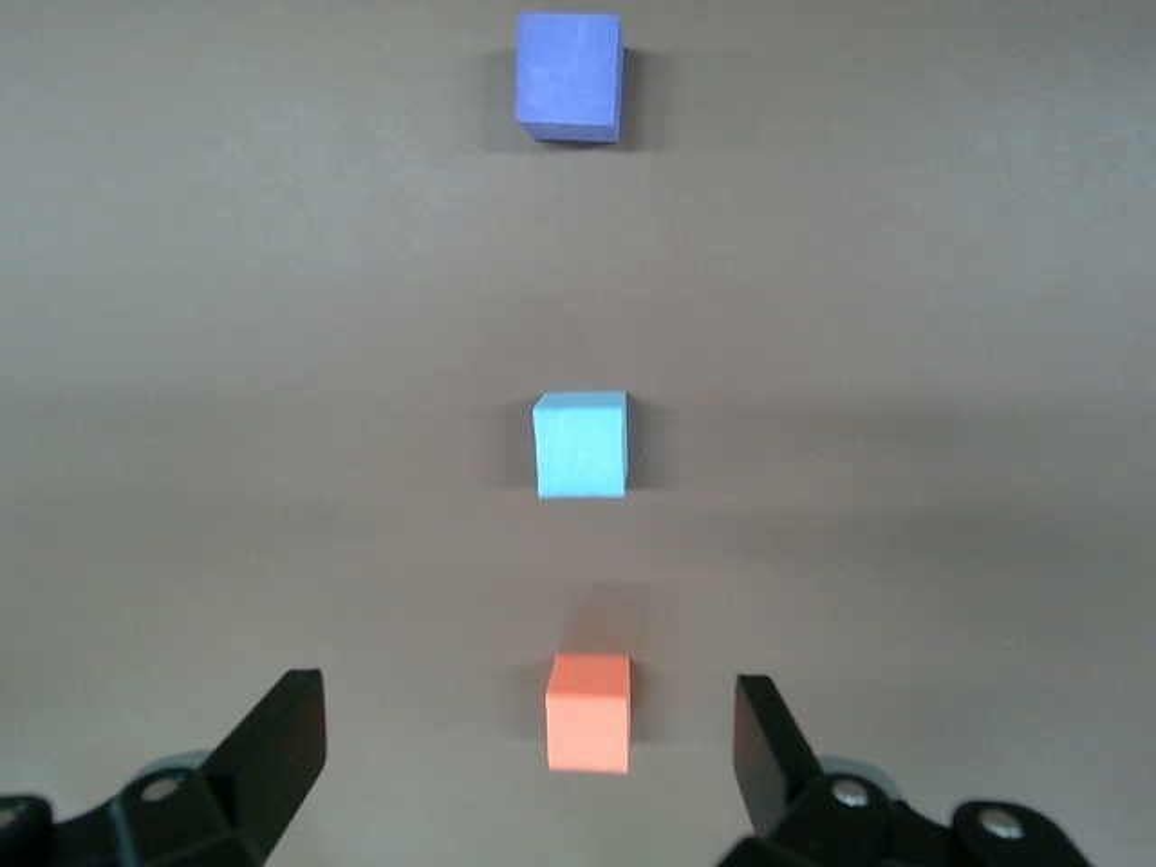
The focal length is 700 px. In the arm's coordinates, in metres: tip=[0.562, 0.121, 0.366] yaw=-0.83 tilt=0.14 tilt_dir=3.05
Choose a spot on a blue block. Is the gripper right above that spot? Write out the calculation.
Blue block: at (568, 53)
Spot straight below the gripper: (608, 432)
Offset right in the picture ≈ -0.024 m
Offset up in the picture ≈ 0.228 m
Picture right, in the arm's axes = (cos(yaw), sin(yaw)) = (cos(-0.83), sin(-0.83)) = (0.675, -0.738)
Picture up, in the arm's axes = (-sin(yaw), cos(yaw)) = (0.738, 0.675)
Move = offset right × picture right + offset up × picture up = -0.024 × (0.675, -0.738) + 0.228 × (0.738, 0.675) = (0.152, 0.172) m
Target = tip + move = (0.562, 0.121) + (0.152, 0.172) = (0.714, 0.293) m
Distance to move = √(0.152² + 0.172²) = 0.230 m
Lined up (within 0.02 m)? 0.230 ≥ 0.02, so no
